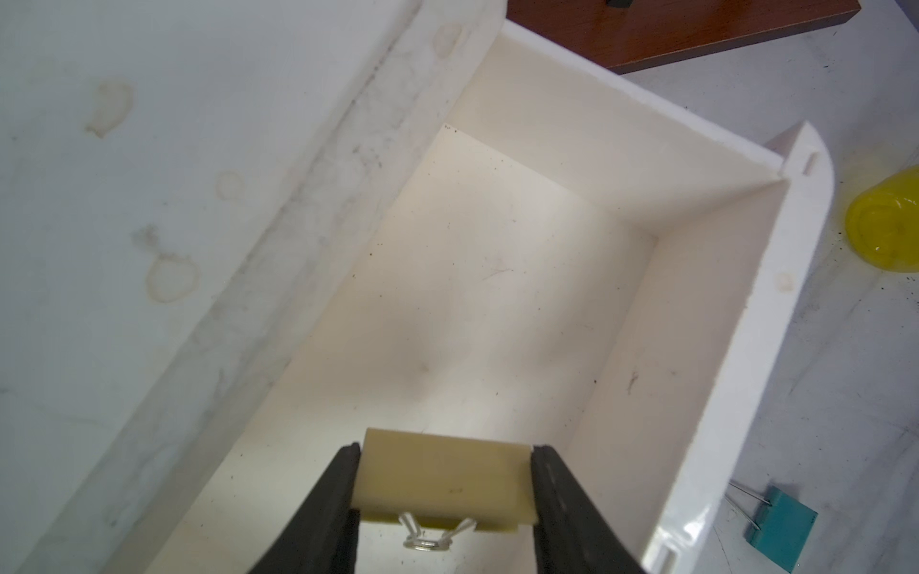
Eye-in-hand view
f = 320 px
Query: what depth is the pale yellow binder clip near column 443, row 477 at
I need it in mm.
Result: about 83 mm
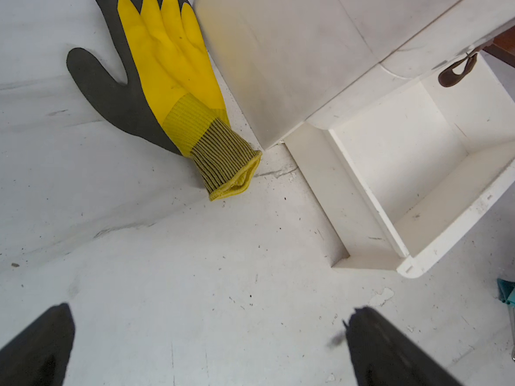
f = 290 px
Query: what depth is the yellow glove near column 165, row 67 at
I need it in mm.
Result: about 278 mm
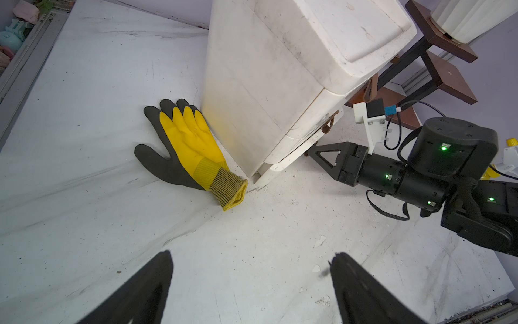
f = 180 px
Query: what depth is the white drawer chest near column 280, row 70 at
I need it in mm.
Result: about 197 mm
